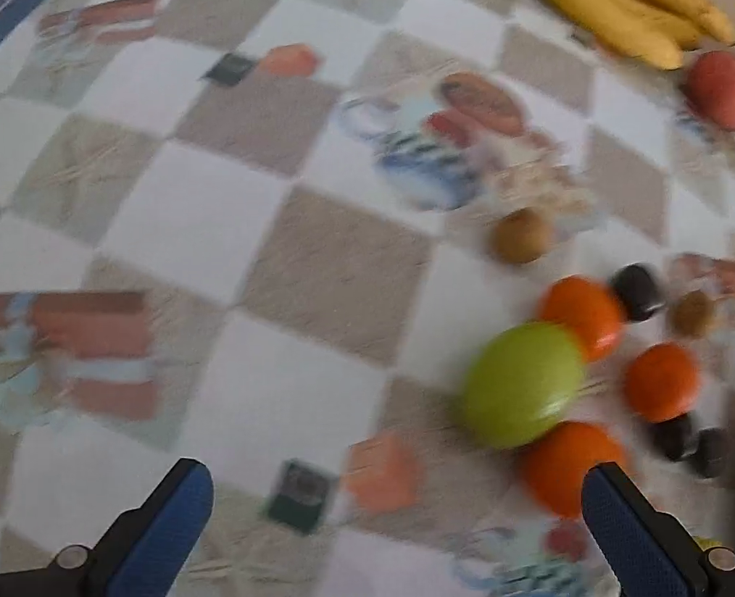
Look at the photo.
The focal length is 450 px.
(1) Please report the distance between the lens and the green apple located at x=524, y=383.
Solution: I'd say 0.141 m.
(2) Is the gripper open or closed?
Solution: The gripper is open.
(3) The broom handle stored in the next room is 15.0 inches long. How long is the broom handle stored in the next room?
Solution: 15.0 inches
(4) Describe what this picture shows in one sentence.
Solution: Two gripper fingers reach over a checkered, printed tablecloth with various fruits and small round brown and dark items on its right side.
(5) Which of the two, the spot at x=709, y=383 or the spot at x=639, y=519, is further from the camera?
Solution: It would be the spot at x=709, y=383.
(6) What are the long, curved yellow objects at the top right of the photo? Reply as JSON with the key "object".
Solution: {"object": "bananas"}
